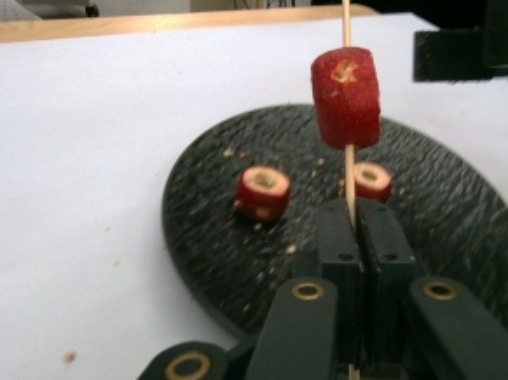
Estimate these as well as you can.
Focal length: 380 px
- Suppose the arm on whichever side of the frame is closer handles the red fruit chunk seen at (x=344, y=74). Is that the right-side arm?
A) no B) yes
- B) yes
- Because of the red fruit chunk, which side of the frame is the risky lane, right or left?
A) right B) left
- A) right
